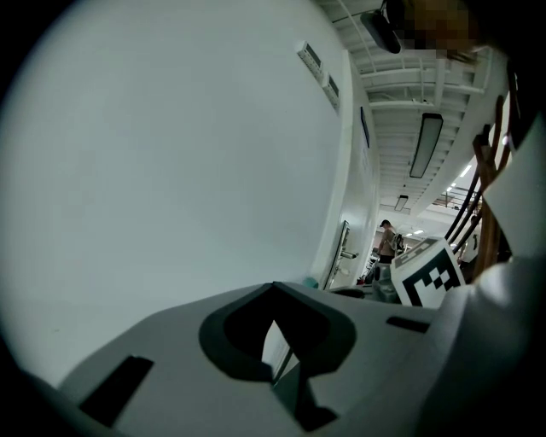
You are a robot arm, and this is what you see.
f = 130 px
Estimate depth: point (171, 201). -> 98 millimeters.
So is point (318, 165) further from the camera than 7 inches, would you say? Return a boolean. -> True
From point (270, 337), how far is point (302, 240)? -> 246 millimeters.
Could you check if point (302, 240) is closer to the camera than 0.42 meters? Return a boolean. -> True
